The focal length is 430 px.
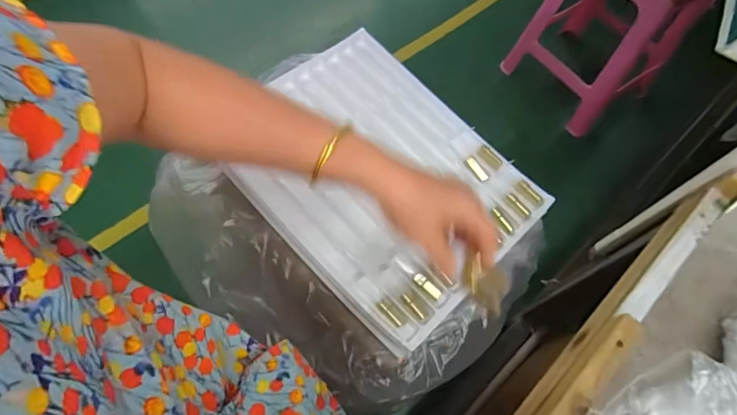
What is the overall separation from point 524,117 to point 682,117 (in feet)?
1.379

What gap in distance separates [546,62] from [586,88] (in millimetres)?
137

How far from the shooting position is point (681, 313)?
389 mm

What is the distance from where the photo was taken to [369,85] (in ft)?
2.174

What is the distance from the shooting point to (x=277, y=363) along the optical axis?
1.326 ft

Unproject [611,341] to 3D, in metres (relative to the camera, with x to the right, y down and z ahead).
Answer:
(0.201, 0.110, 0.352)

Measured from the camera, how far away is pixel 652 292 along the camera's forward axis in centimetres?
39.9

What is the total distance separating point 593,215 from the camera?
44.43 inches

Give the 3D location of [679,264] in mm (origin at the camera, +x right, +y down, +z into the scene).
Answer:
(303, 55, 416)

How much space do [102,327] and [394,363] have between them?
14.11 inches

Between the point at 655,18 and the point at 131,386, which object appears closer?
the point at 131,386

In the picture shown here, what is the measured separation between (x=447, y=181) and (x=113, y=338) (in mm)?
254

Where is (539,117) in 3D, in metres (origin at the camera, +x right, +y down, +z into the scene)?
(0.552, -0.289, 1.374)

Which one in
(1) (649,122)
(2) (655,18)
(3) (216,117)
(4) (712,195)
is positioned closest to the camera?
(3) (216,117)

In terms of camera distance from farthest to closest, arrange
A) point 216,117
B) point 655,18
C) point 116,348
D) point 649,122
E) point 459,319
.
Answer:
point 649,122
point 655,18
point 459,319
point 216,117
point 116,348

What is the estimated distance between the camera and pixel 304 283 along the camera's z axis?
58.0 centimetres

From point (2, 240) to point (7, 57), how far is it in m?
0.070

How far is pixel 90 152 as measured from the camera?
19.1 centimetres

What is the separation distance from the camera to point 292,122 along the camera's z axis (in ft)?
1.069

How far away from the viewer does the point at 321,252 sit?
54.1 cm

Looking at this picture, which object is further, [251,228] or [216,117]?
[251,228]

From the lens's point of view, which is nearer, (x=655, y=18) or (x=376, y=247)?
(x=376, y=247)

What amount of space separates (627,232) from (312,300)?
460 mm
